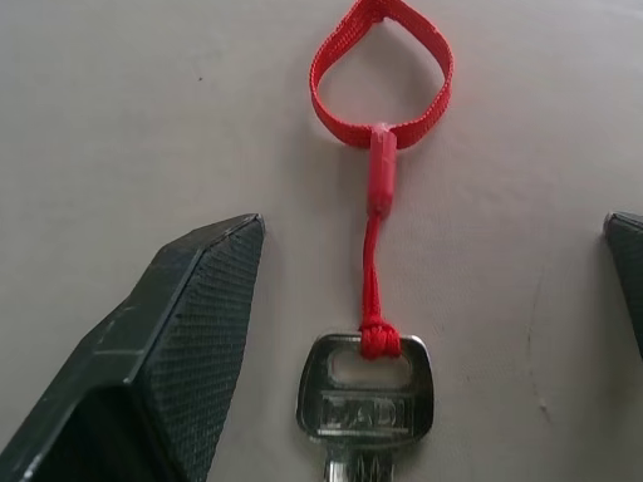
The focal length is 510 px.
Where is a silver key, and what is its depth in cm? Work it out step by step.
Pixel: (362, 423)
Edge pixels: (297, 419), (432, 419)
Size in the image = 432 - 297 = 135 px
True size: about 2.4 cm
Distance = focal length * true size / size in the image = 510 * 2.4 / 135 = 9.1 cm
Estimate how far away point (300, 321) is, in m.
0.099
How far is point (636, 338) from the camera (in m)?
0.096
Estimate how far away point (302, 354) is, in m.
0.097
